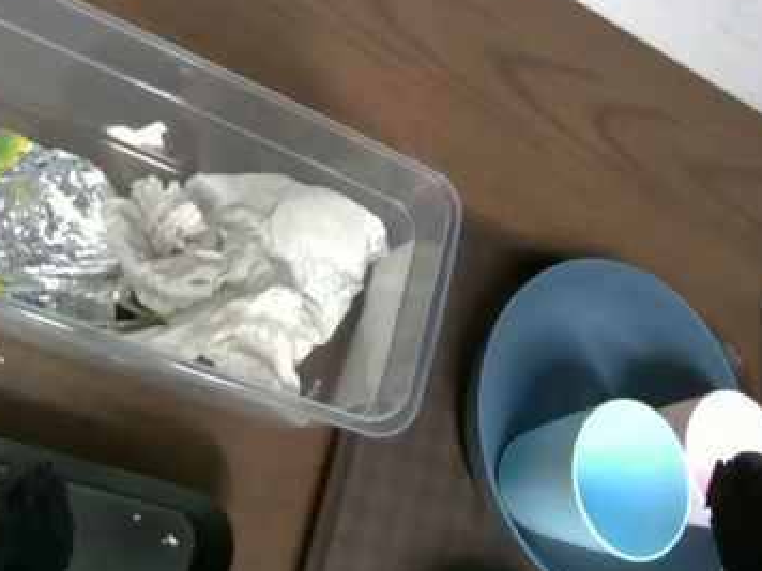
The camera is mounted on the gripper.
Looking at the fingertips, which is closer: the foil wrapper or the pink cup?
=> the foil wrapper
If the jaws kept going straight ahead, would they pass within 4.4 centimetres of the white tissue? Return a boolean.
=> false
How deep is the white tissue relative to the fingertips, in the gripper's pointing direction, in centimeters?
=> 24.7 centimetres
